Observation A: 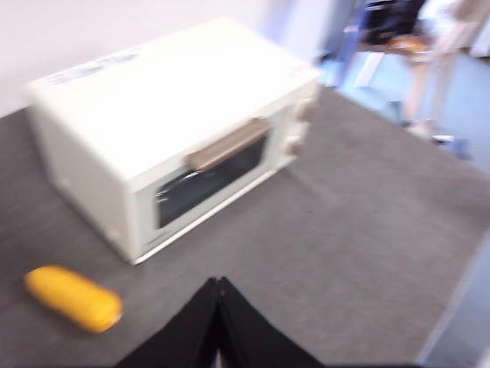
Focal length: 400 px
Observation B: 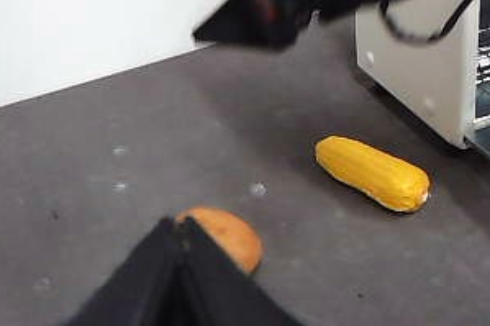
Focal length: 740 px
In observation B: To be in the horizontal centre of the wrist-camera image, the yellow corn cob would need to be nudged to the left.
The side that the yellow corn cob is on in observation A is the left.
